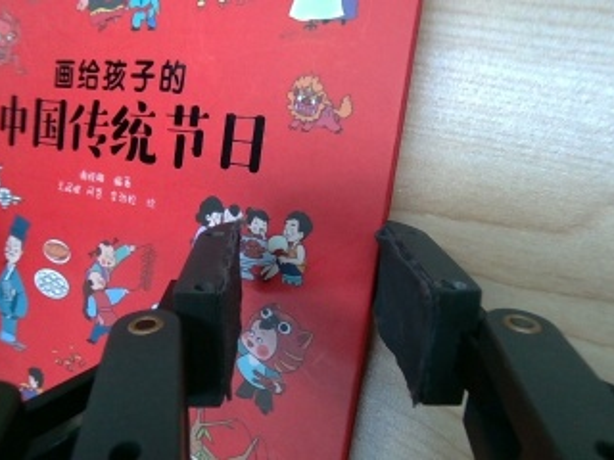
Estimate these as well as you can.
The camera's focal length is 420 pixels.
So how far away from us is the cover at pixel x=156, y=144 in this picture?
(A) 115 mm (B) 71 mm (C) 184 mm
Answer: A
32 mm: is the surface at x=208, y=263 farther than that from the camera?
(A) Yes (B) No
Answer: A
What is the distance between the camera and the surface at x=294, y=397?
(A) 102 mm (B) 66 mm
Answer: A
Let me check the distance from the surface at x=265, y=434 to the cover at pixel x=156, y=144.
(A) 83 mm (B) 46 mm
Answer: A
